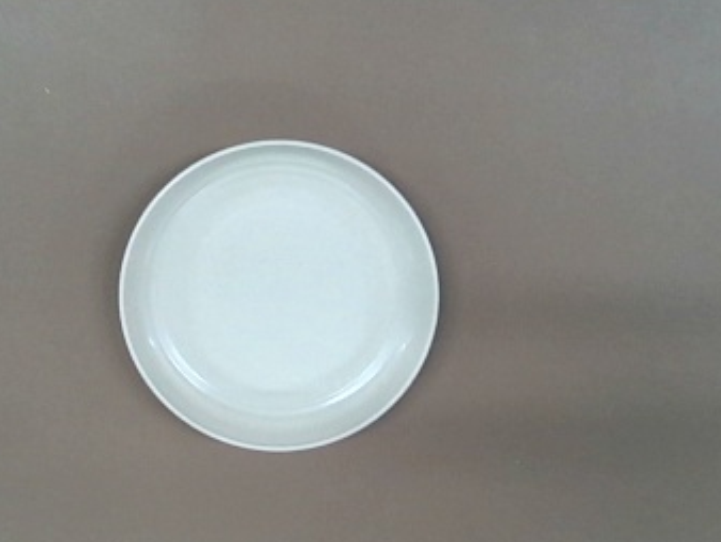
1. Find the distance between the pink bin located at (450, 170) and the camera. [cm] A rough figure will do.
No pink bin in this image.
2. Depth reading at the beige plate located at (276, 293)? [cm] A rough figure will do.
53 centimeters.
